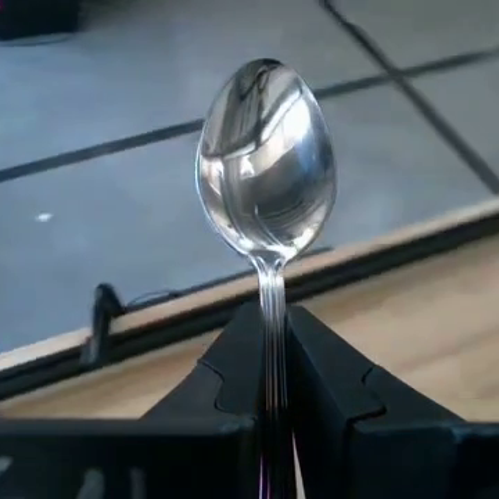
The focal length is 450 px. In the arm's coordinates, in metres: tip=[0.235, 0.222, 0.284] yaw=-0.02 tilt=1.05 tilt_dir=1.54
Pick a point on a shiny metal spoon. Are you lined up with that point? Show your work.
Shiny metal spoon: at (264, 160)
Going straight down, the gripper lands: below the picture
Gap right in the picture ≈ -0.004 m
Gap up in the picture ≈ 0.037 m
Picture right, in the arm's axes = (cos(yaw), sin(yaw)) = (cos(-0.02), sin(-0.02)) = (1.000, -0.020)
Picture up, in the arm's axes = (-sin(yaw), cos(yaw)) = (0.020, 1.000)
Move = gap right * picture right + gap up * picture up = -0.004 * (1.000, -0.020) + 0.037 * (0.020, 1.000) = (-0.003, 0.037) m
Target = tip + move = (0.235, 0.222) + (-0.003, 0.037) = (0.232, 0.259) m
Length of the move = sqrt((-0.003)^2 + 0.037^2) = 0.037 m
Lined up (within 0.02 m)? 0.037 >= 0.02, so no
